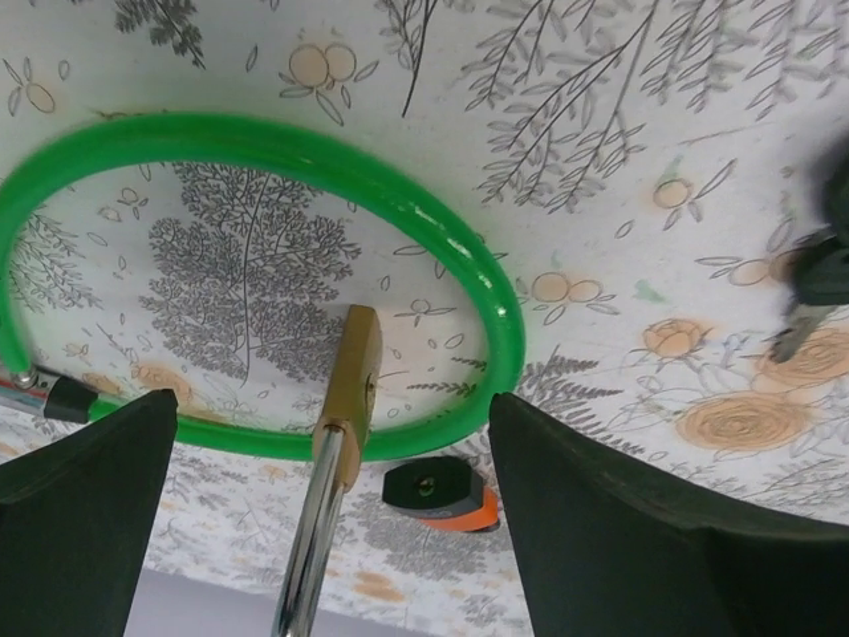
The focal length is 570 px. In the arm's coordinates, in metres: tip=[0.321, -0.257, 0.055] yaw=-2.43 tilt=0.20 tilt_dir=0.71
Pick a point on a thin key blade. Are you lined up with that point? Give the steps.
Thin key blade: at (804, 317)
Going straight down, the gripper lands at: (365, 264)
Gap right in the picture ~ 0.125 m
Gap up in the picture ~ 0.007 m, after correcting for the viewing angle (in raw pixels, the point is below the landing spot)
Picture right, in the arm's axes = (cos(yaw), sin(yaw)) = (cos(-2.43), sin(-2.43)) = (-0.757, -0.653)
Picture up, in the arm's axes = (-sin(yaw), cos(yaw)) = (0.653, -0.757)
Move = gap right * picture right + gap up * picture up = 0.125 * (-0.757, -0.653) + 0.007 * (0.653, -0.757) = (-0.090, -0.087) m
Target = tip + move = (0.321, -0.257) + (-0.090, -0.087) = (0.231, -0.344) m
Distance to move = sqrt((-0.090)**2 + (-0.087)**2) = 0.125 m
Lined up (within 0.02 m)? 0.125 >= 0.02, so no
